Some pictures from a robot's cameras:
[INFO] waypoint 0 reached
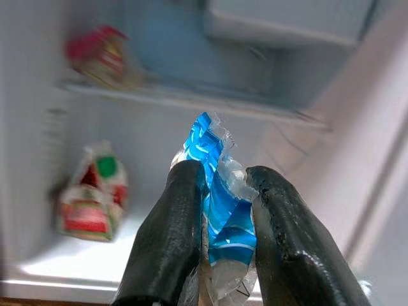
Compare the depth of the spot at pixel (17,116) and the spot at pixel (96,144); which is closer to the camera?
The spot at pixel (17,116) is closer to the camera.
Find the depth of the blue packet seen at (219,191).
About 8.1 cm.
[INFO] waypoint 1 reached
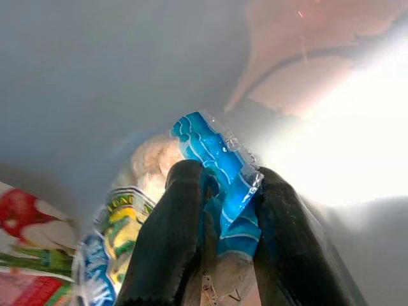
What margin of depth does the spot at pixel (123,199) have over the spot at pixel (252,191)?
Approximately 5.4 cm.
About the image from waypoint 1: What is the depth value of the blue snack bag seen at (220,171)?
Approximately 8.2 cm.
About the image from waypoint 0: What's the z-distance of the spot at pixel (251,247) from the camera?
7.1 cm, roughly.
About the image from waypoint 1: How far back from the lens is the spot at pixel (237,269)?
7.4 cm or so.
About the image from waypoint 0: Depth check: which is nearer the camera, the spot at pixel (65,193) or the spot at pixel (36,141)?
The spot at pixel (36,141) is closest.
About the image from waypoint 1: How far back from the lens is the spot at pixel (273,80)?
Approximately 17.4 cm.
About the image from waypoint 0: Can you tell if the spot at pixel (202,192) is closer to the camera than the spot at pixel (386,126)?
Yes
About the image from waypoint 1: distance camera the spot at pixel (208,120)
Estimated at 10.5 cm.
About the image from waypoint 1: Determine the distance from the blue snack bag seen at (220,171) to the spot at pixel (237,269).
Best guess: 2.9 cm.
